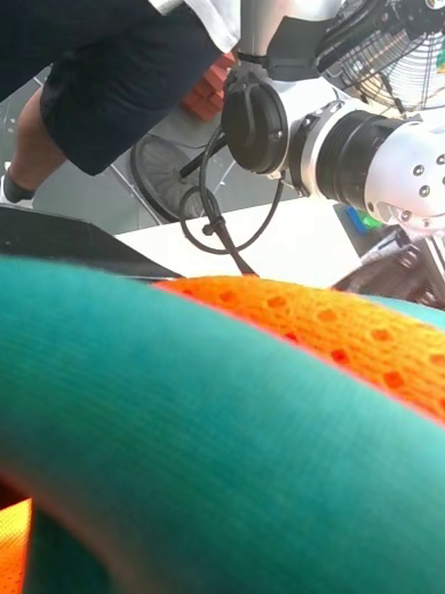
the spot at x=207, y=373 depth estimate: 52 mm
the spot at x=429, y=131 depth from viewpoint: 221 mm
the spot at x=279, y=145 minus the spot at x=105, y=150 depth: -467 mm
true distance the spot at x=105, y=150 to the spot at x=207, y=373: 767 mm
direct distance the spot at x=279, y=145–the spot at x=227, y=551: 267 mm
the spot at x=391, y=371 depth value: 64 mm
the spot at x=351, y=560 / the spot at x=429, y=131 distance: 222 mm
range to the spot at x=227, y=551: 48 mm
